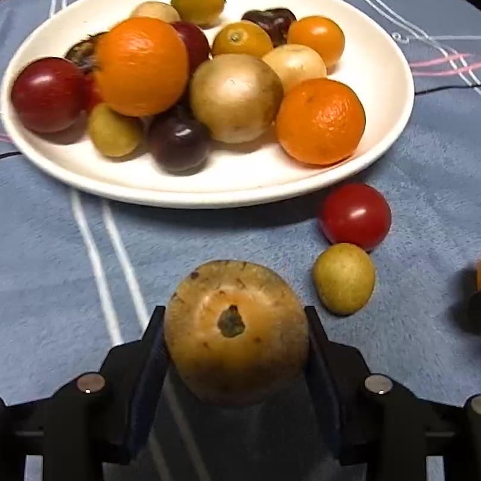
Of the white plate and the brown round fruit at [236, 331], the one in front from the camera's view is the brown round fruit.
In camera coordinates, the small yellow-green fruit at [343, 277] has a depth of 13 centimetres.
